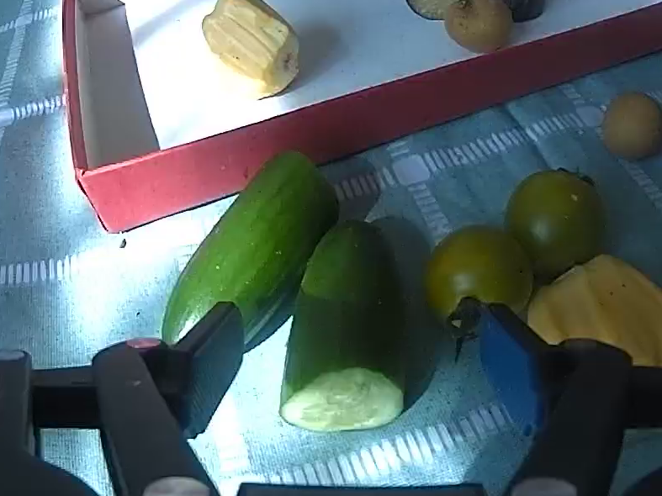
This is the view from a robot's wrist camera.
How much is the width of the small cucumber at 346,343 (mm)? Digits only. Answer: 31
Need depth of the small cucumber at 346,343 from the camera. In mm, please. Digits only. Answer: 162
